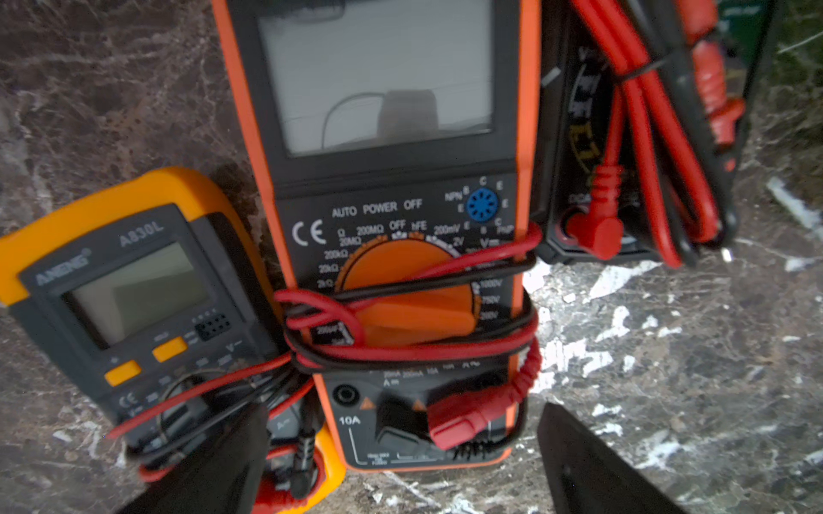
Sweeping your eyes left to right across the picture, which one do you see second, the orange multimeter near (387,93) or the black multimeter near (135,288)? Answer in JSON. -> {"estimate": "the orange multimeter"}
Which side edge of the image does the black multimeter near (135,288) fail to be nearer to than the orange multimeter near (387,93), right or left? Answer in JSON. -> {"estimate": "right"}
